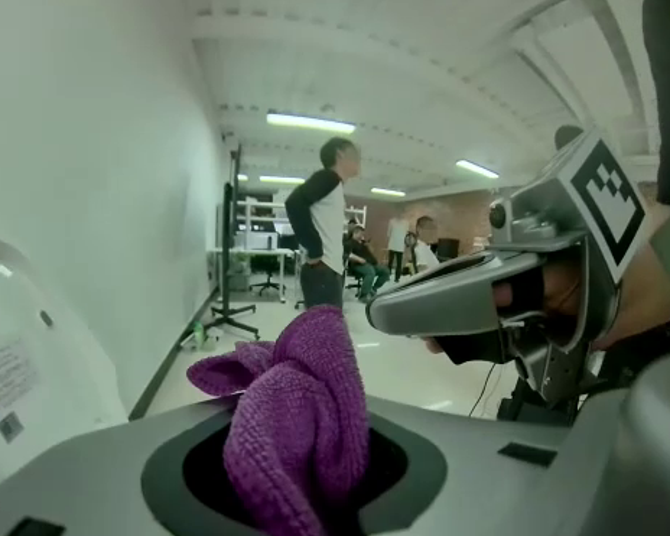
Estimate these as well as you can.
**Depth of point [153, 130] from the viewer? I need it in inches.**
37.4 in

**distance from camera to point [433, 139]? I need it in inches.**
154.0 in

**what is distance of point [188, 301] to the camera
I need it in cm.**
186.4 cm

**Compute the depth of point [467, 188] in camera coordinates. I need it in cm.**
531.3 cm

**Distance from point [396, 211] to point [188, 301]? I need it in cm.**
546.9 cm

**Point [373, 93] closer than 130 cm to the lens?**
no

